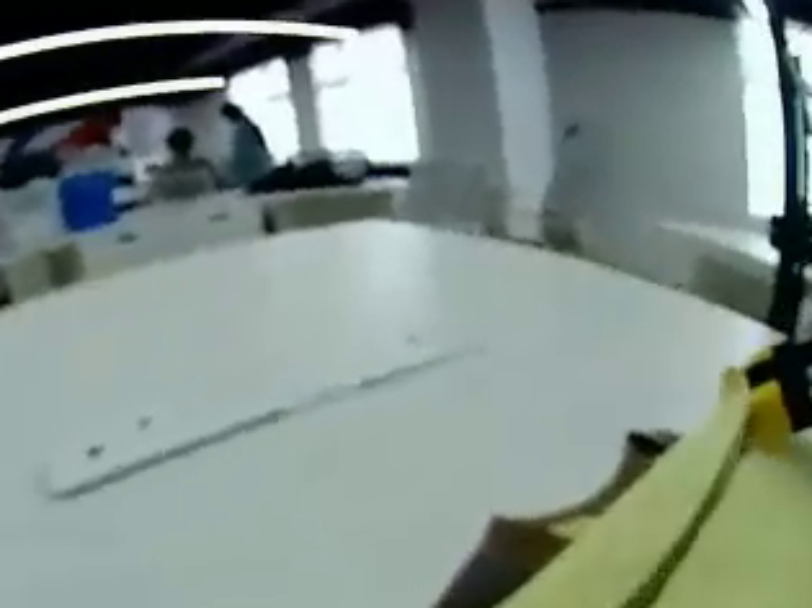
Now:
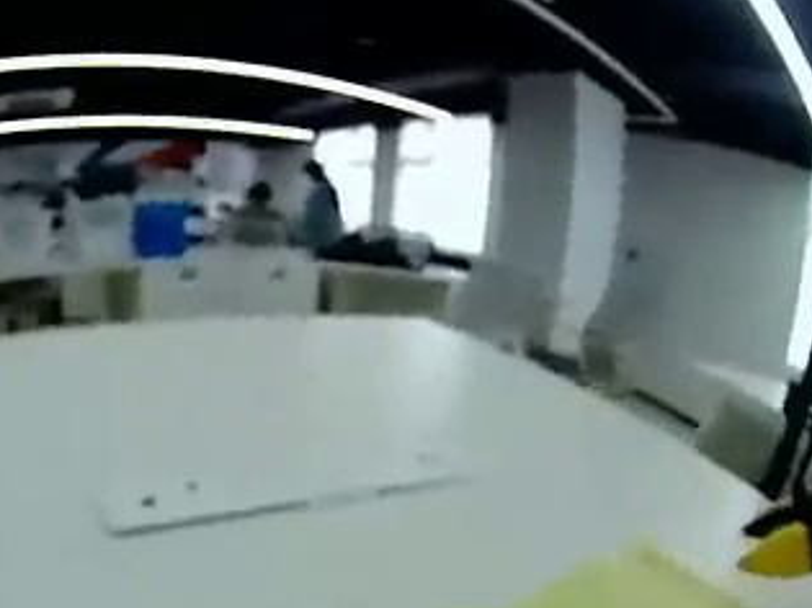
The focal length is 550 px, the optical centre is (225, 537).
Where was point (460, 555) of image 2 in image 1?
[475, 433]
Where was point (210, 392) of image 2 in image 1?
[158, 329]
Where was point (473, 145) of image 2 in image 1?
[385, 56]
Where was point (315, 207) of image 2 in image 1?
[241, 145]
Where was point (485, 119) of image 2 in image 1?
[393, 28]
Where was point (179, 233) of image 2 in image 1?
[108, 201]
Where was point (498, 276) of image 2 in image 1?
[440, 176]
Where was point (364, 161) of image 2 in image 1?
[281, 94]
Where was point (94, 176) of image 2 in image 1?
[14, 168]
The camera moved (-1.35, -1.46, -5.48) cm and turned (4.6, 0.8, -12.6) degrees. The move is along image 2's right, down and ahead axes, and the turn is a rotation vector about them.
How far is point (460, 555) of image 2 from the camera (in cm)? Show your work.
Match in image 1: (475, 433)
Lens distortion: too large to triangulate
Depth by eye ~ 31.2 cm
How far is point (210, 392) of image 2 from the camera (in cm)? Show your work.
Match in image 1: (158, 329)
Lens distortion: too large to triangulate
Depth by eye ~ 53.7 cm
